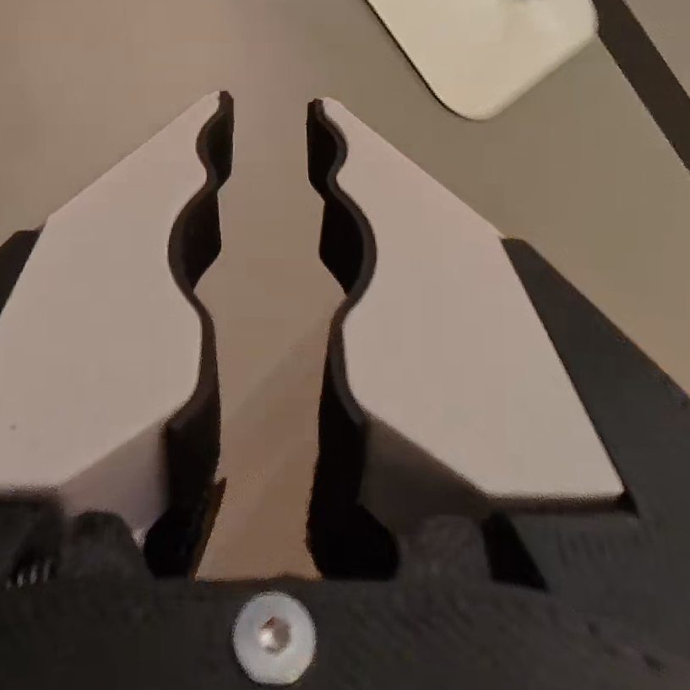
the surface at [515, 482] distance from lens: 7.2cm
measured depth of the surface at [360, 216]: 9.8cm
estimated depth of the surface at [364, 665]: 5.6cm
